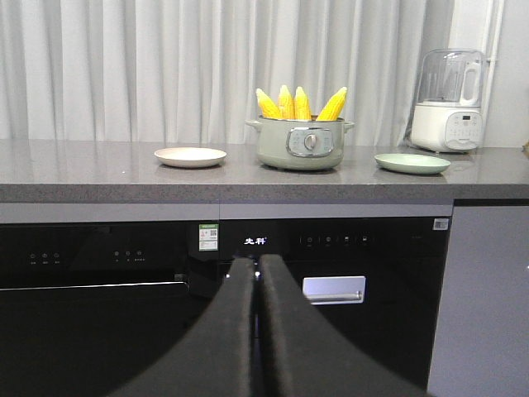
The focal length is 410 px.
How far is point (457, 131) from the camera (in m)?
1.439
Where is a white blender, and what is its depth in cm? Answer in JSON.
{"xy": [447, 124], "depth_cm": 142.7}
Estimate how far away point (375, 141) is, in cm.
163.2
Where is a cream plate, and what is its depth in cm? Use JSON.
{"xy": [186, 157], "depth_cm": 114.0}
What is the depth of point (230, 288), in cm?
10.0
